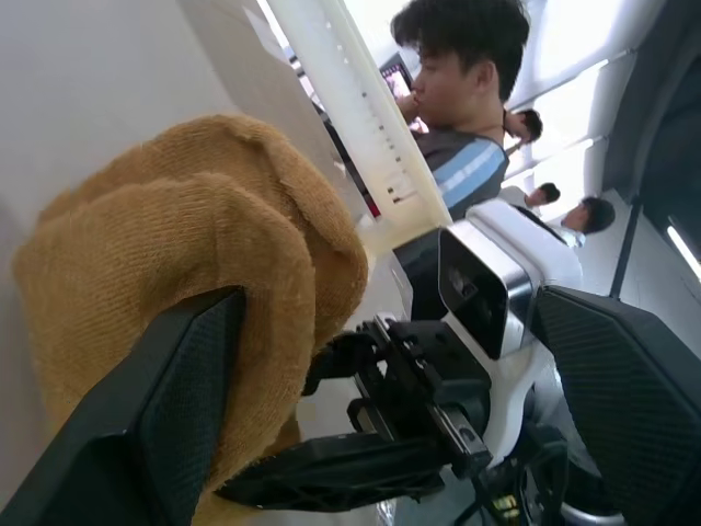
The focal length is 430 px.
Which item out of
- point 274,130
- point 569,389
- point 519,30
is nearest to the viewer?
point 569,389

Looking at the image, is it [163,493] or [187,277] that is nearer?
[163,493]

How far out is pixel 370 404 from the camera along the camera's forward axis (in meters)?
0.182

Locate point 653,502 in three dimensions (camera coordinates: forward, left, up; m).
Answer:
(0.062, -0.045, -0.035)

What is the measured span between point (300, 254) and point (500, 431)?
12.1 centimetres

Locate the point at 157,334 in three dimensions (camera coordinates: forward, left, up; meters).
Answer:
(0.072, 0.032, -0.012)

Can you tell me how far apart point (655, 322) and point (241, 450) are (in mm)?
81

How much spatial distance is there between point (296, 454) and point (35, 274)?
88 millimetres

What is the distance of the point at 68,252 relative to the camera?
9.7cm

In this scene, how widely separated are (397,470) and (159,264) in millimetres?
103

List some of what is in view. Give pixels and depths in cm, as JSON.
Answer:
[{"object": "person", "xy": [461, 89], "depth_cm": 87.6}]

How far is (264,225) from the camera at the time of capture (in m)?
0.091

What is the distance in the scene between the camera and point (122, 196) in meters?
0.097

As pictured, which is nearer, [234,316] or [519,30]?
[234,316]

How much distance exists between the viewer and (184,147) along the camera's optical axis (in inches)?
4.30

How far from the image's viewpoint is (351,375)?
7.30 inches

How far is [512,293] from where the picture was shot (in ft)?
0.435

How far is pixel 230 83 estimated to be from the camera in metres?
0.367
